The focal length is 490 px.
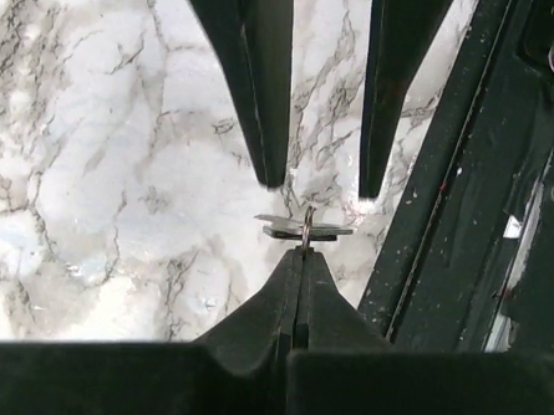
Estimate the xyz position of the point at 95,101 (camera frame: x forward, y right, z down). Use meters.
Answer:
(0.300, -0.107, -0.063)

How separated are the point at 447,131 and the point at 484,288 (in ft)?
0.363

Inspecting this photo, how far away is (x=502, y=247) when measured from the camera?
321 millimetres

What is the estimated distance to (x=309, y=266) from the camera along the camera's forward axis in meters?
0.129

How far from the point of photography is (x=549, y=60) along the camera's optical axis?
32.9 cm

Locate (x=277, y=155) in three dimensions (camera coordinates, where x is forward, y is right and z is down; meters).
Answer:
(0.123, 0.000, -0.013)

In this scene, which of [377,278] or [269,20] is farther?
[377,278]

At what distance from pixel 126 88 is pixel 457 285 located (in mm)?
245

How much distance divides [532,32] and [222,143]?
23.4cm

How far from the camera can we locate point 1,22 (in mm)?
298

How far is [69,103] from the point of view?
0.979 feet

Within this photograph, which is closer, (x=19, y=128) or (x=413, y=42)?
(x=413, y=42)

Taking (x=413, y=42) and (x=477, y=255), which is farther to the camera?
(x=477, y=255)

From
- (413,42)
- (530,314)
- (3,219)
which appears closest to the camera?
(413,42)

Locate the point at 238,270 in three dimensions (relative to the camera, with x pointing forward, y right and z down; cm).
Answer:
(30.1, -2.3, 3.8)

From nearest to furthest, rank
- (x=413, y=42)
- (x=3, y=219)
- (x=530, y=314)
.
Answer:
1. (x=413, y=42)
2. (x=3, y=219)
3. (x=530, y=314)

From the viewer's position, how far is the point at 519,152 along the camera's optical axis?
327mm

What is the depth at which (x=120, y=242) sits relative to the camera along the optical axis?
0.970 feet

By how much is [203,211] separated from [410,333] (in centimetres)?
15.3

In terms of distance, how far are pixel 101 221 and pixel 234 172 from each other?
0.083m

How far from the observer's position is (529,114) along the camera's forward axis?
13.00 inches

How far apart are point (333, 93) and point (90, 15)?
0.155 metres

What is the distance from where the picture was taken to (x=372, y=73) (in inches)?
3.85
